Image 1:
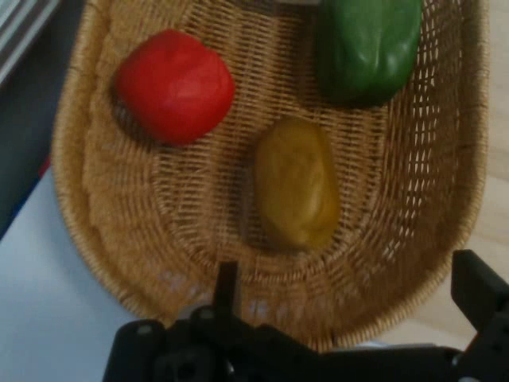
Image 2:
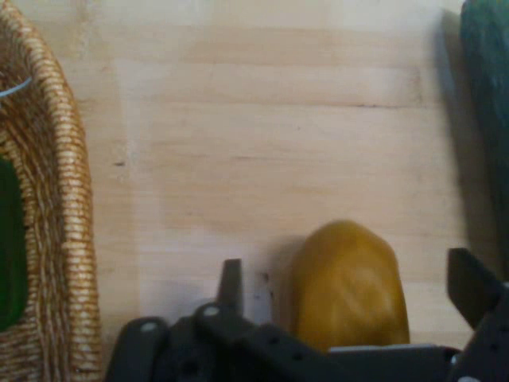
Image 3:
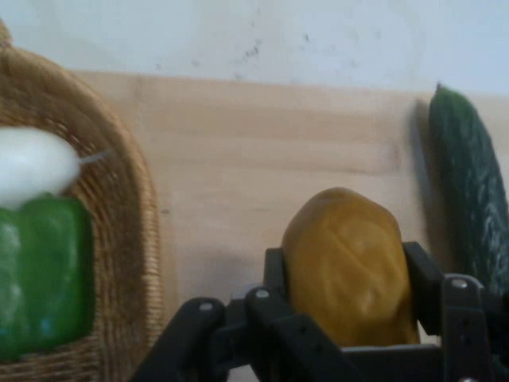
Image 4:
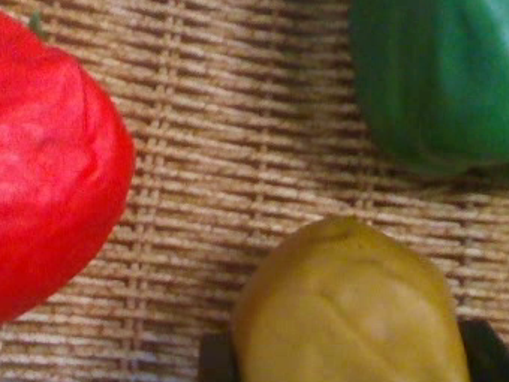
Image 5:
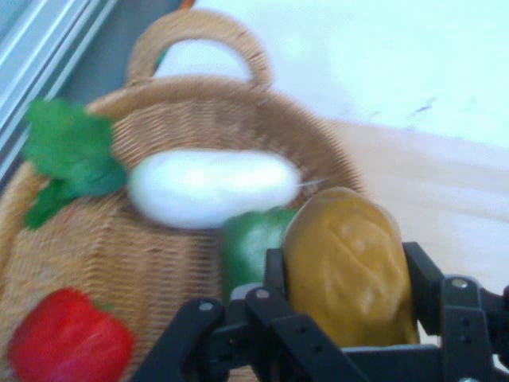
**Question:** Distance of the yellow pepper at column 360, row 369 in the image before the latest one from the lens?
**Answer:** about 16 cm

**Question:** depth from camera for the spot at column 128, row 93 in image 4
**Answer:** about 25 cm

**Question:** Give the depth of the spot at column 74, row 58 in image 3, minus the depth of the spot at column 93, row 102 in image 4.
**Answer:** 16 cm

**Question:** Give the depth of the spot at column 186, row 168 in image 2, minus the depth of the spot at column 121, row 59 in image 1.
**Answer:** -10 cm

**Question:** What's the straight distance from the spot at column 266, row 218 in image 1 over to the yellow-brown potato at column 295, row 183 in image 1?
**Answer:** about 3 cm

